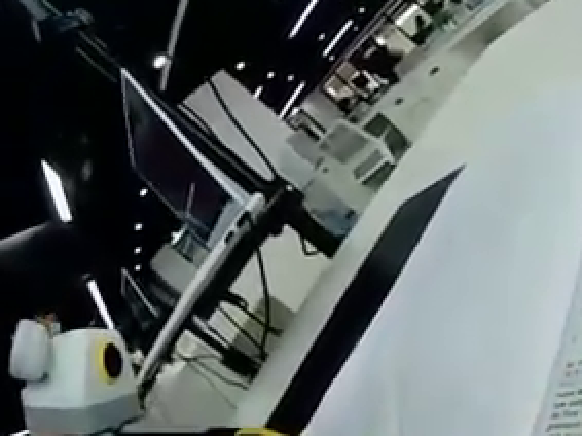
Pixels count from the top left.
measured depth of the spot at pixel (385, 410) - 19.6 centimetres
farthest of the spot at pixel (303, 362) and the spot at pixel (377, 365) - the spot at pixel (303, 362)
the spot at pixel (408, 219) distance from viewpoint - 42.2 centimetres
far object the spot at pixel (309, 95) vs the spot at pixel (410, 132) - the spot at pixel (309, 95)
estimated depth of the spot at pixel (288, 430) - 30.0 centimetres
